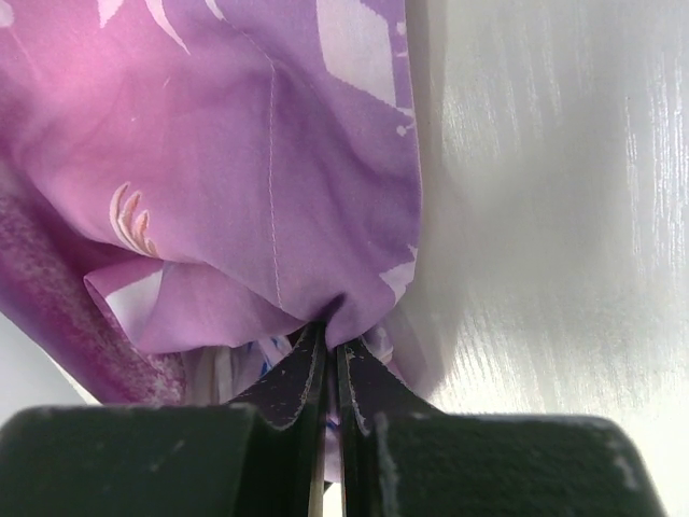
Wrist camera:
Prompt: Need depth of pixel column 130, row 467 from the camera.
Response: Somewhere near 1.2 inches.

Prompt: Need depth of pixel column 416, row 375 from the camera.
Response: Somewhere near 5.9 inches.

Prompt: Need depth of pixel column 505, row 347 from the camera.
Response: Somewhere near 4.7 inches.

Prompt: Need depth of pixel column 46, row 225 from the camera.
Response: Somewhere near 5.7 inches.

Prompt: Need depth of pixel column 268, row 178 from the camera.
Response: Somewhere near 4.5 inches.

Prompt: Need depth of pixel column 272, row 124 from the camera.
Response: Somewhere near 4.3 inches.

